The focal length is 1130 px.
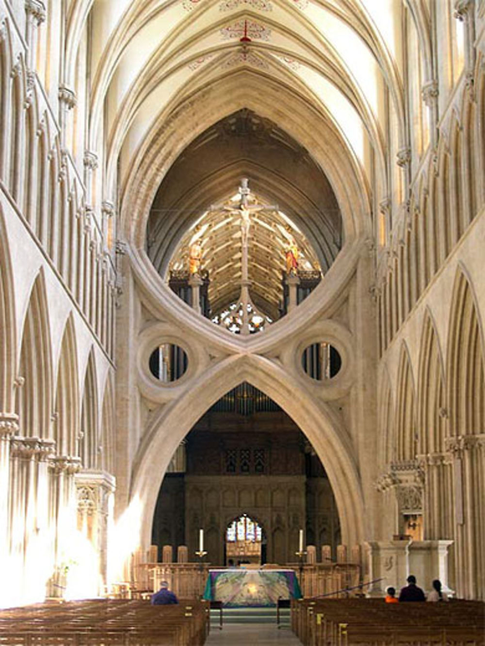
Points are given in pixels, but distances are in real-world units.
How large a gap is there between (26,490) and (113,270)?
11.6m

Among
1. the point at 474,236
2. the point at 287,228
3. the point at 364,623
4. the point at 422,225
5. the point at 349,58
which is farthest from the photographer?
the point at 287,228

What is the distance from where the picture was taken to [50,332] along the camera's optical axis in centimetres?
2192

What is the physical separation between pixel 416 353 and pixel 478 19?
29.0 ft

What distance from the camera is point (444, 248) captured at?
22.1m

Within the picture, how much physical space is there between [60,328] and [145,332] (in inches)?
389

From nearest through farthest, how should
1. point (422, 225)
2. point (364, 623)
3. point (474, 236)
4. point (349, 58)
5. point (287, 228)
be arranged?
point (364, 623) → point (474, 236) → point (422, 225) → point (349, 58) → point (287, 228)

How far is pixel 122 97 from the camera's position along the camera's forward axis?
1187 inches

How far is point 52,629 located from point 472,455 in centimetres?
1197

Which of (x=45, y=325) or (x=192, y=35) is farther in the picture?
(x=192, y=35)

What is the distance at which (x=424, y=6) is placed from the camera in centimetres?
2361

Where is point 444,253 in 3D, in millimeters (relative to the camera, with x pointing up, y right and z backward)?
(1350, 3940, -22031)

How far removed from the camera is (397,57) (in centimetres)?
2717

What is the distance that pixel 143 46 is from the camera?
30.0 m

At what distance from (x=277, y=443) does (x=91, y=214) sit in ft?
66.0

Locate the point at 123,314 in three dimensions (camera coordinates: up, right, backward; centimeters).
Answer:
(25, -340, -3238)

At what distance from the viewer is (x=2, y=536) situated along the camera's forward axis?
714 inches

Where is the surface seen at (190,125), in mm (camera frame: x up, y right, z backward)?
(5931, -1563, -33938)

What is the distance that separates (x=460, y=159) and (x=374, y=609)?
926cm

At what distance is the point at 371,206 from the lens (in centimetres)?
3275

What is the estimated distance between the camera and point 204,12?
30.2 meters

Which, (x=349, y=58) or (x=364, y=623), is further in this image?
(x=349, y=58)

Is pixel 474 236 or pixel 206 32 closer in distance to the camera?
pixel 474 236
